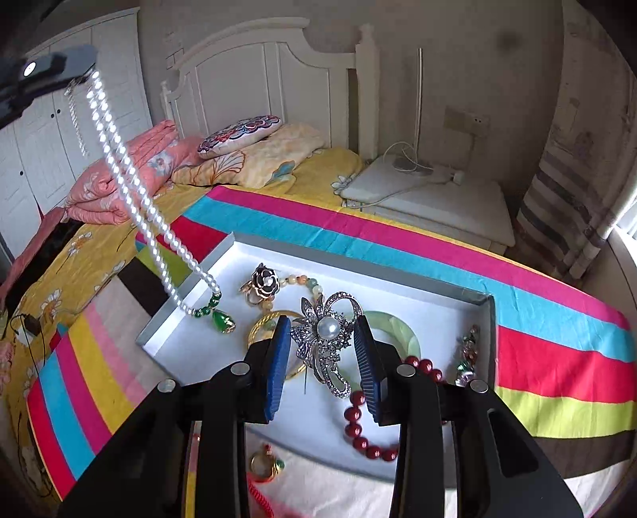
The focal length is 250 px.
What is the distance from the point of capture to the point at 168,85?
1.16 meters

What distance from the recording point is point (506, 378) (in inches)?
6.16

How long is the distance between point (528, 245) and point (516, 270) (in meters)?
0.44

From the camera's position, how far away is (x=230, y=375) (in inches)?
2.77

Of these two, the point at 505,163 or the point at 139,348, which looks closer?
the point at 139,348

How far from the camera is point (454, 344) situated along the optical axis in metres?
0.19

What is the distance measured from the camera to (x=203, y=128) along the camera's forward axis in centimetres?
127.3

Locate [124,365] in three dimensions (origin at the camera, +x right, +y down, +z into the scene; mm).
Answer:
(-211, 111, 183)

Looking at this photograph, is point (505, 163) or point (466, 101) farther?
point (505, 163)

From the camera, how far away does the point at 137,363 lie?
0.613 feet

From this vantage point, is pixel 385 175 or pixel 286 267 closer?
pixel 286 267

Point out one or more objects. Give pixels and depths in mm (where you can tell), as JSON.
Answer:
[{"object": "red cord bracelet", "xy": [259, 494]}, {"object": "pearl necklace", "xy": [131, 187]}, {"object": "bed", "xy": [92, 247]}, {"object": "grey jewelry box", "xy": [489, 339], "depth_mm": 165}, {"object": "gold bangle", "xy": [262, 322]}, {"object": "pale green jade bangle", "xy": [402, 331]}]

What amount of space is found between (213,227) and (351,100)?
0.82 meters

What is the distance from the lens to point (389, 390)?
7.0cm

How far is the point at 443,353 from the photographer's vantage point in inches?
7.27

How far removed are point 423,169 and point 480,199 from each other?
0.792 ft

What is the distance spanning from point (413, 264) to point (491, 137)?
81.6cm

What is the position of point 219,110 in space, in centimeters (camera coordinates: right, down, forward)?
(-57.8, -87.5, 113.1)
